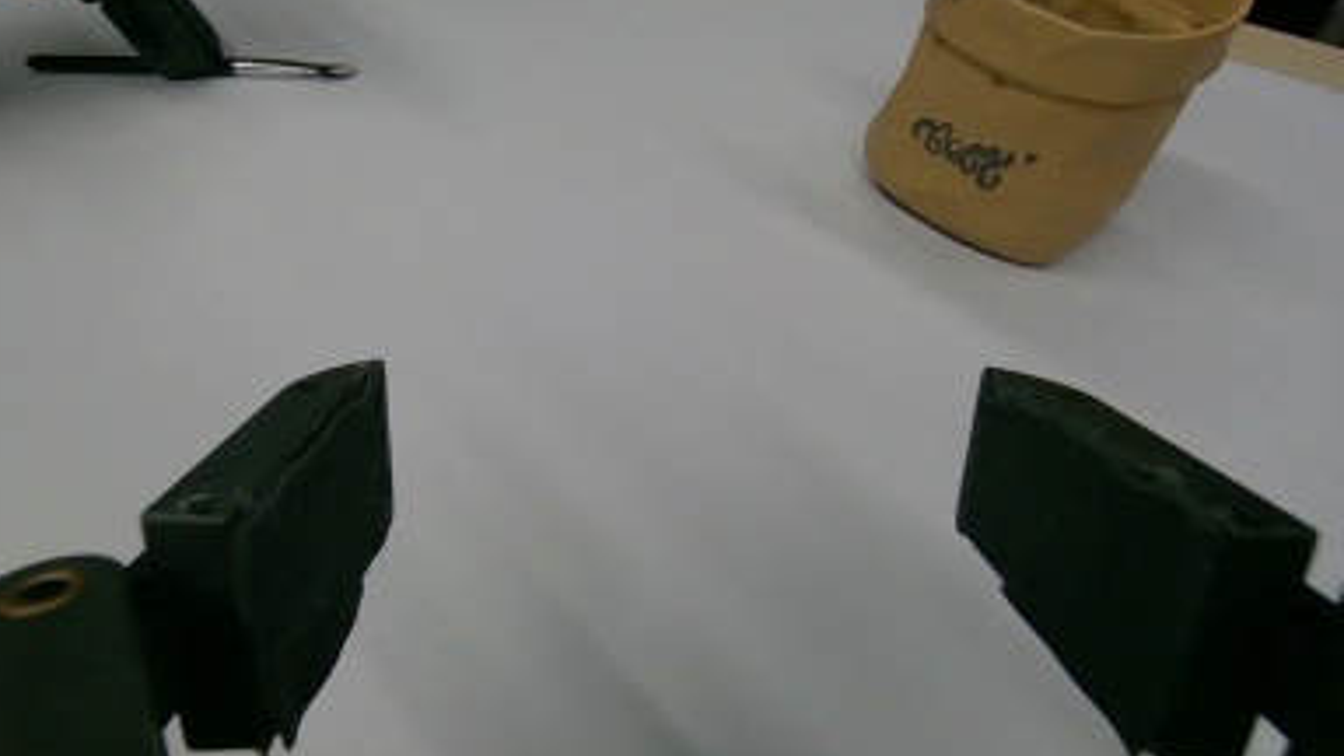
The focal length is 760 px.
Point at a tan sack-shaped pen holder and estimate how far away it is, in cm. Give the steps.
Pixel: (1037, 99)
Endpoints: (925, 21), (1160, 139)
Span in pixels = √((1160 - 925)² + (139 - 21)²) = 263 px
Actual span ≈ 7.2 cm
Distance = focal length × actual span / span in pixels = 760 × 7.2 / 263 = 20.8 cm
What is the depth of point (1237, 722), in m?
0.066
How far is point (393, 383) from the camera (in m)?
0.220
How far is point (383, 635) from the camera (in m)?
0.171
